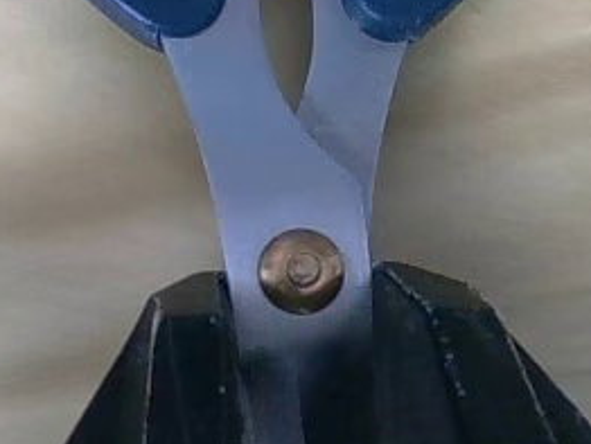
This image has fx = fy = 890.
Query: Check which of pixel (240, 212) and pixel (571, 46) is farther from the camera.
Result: pixel (571, 46)
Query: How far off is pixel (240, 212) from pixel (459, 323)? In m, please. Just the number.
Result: 0.027
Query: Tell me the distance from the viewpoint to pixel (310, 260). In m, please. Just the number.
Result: 0.097
